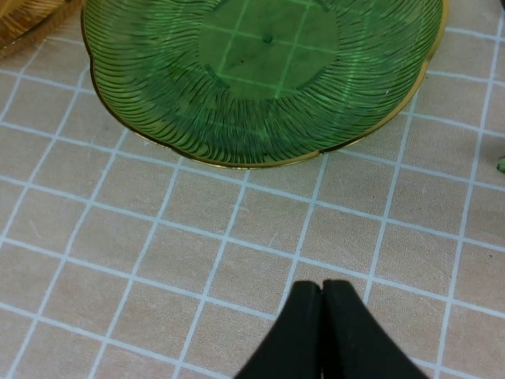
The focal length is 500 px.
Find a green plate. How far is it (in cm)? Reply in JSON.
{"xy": [255, 69], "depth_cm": 37.8}
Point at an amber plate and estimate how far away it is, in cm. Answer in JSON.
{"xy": [0, 13], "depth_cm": 40.2}
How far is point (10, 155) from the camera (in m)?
0.363
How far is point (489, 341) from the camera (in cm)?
29.7
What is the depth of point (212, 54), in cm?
38.4
